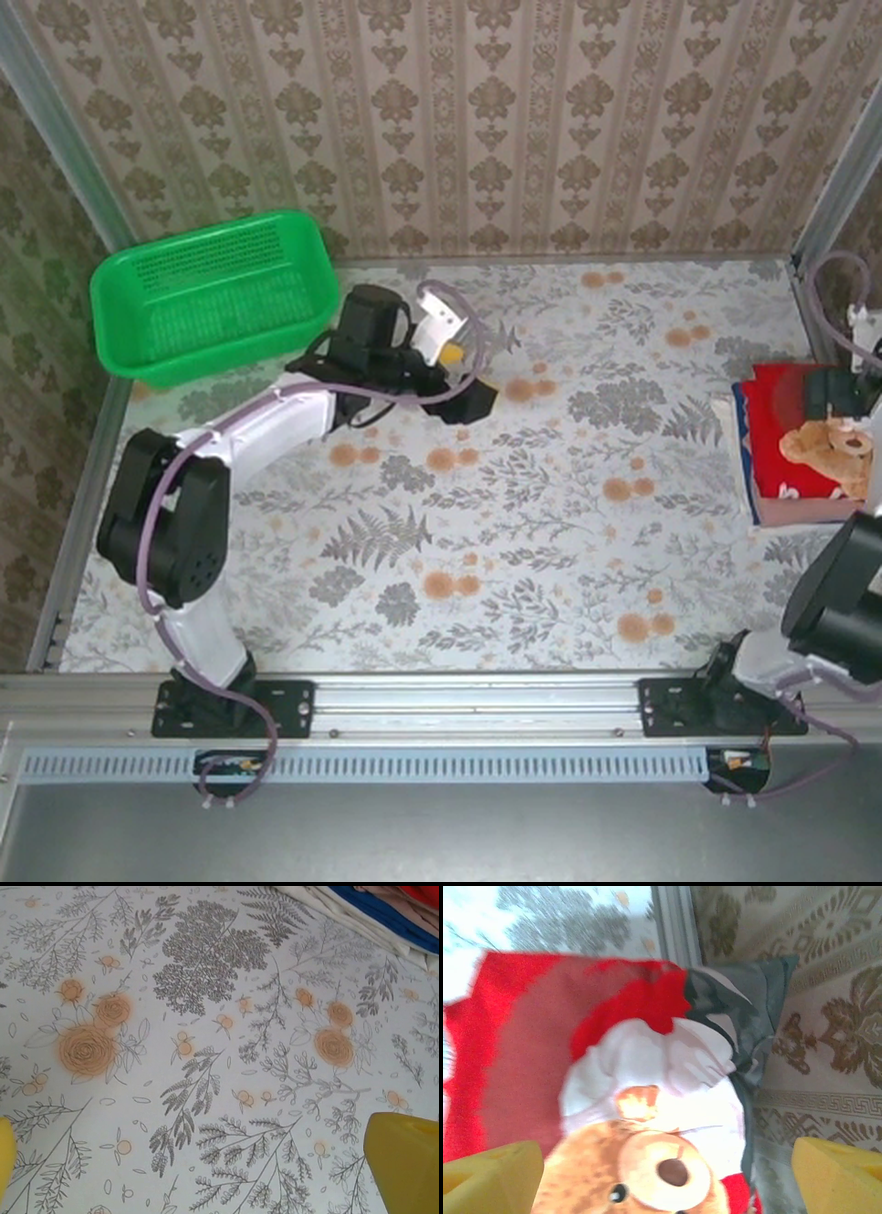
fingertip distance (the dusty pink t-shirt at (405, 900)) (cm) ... 40.4
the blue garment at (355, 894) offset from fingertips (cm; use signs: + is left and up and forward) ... [-19.3, 0.5, 35.1]
